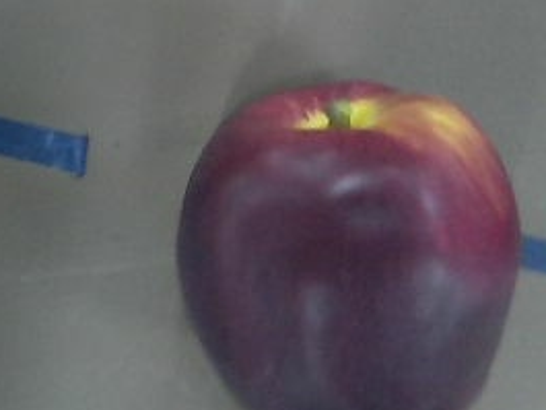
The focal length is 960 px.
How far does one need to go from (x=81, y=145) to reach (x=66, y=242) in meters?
0.026

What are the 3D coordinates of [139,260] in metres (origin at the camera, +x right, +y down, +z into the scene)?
(-0.035, 0.015, 0.253)

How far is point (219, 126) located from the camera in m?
0.248

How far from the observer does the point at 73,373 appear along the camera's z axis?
0.846 ft

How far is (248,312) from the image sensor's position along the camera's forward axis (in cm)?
20.2

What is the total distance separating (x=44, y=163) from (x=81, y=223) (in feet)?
0.062

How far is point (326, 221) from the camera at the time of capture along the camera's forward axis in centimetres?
19.3

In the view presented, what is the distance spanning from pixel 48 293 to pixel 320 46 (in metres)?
0.096

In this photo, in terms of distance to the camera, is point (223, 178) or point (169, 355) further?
point (169, 355)

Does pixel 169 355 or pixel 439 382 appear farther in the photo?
pixel 169 355

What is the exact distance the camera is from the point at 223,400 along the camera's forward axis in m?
0.271

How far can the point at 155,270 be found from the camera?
25.5 centimetres

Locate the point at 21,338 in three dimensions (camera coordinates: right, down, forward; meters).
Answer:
(-0.067, 0.036, 0.251)

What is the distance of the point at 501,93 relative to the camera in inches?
10.45

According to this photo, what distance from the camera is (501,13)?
259 millimetres

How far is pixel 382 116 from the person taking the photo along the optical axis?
205 mm

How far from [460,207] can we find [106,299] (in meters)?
0.102

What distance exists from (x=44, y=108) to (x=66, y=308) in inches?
2.15

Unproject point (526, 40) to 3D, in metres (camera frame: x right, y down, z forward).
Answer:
(0.066, -0.044, 0.263)
